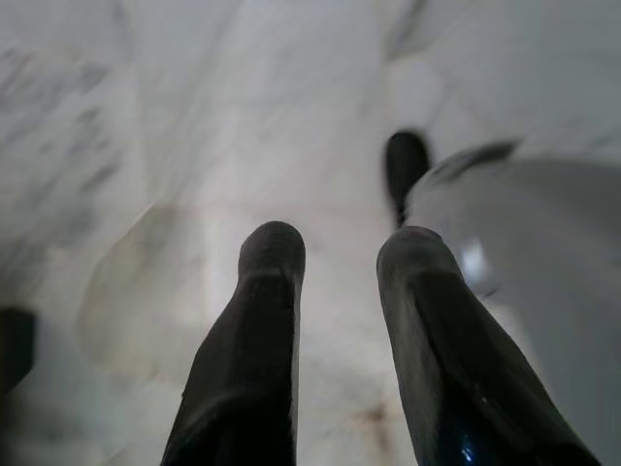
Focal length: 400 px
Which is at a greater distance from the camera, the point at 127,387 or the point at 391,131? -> the point at 127,387
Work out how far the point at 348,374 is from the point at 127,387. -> 18.8 in
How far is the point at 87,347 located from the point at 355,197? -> 25.0 in
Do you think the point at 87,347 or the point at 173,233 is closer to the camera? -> the point at 173,233
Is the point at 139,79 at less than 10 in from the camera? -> no
